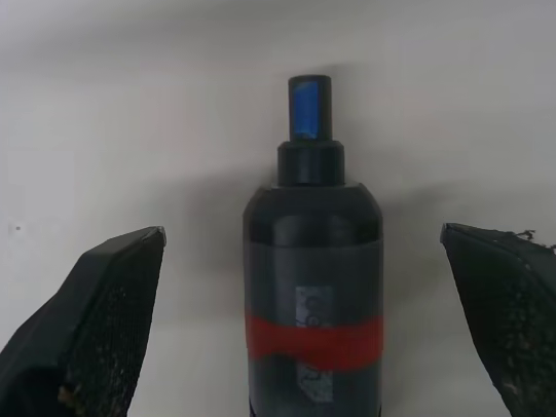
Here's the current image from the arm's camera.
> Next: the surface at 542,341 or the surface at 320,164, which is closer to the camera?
surface at 542,341
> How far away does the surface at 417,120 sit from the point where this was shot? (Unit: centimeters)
10.9
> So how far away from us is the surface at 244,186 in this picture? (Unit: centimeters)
11.4
